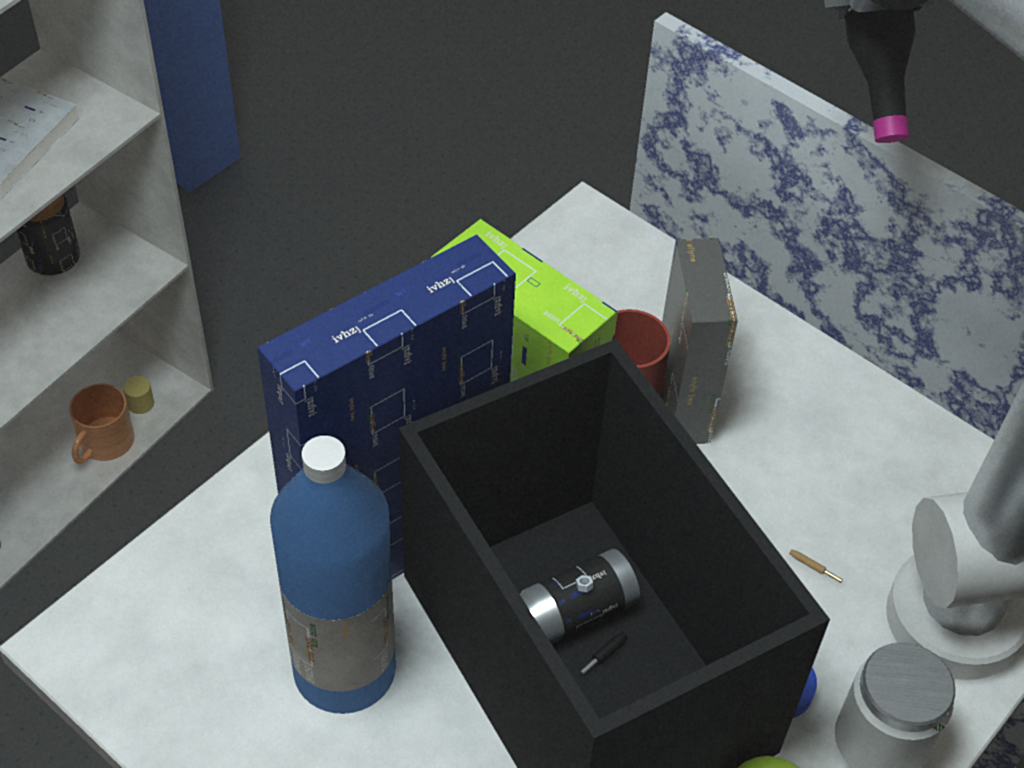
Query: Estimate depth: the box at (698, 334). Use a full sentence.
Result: Seen from the camera, the box at (698, 334) lies at a depth of 4.5 feet.
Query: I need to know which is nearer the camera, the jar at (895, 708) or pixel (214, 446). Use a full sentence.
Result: The nearer to the camera, of the jar at (895, 708) and pixel (214, 446), is the jar at (895, 708).
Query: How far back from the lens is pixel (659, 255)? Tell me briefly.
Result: The depth of pixel (659, 255) is 5.5 feet.
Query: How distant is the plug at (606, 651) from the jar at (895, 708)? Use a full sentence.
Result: Taking depth into account, the jar at (895, 708) and the plug at (606, 651) are 0.8 feet apart.
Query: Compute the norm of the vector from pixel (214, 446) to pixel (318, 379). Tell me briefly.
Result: The distance of pixel (214, 446) from pixel (318, 379) is about 4.4 feet.
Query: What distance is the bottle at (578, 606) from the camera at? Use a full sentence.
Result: Looking through the camera, the bottle at (578, 606) is about 4.4 feet away.
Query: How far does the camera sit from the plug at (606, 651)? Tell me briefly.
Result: The depth of the plug at (606, 651) is 4.4 feet.
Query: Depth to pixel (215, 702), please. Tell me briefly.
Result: From the lens, pixel (215, 702) is about 4.4 feet away.
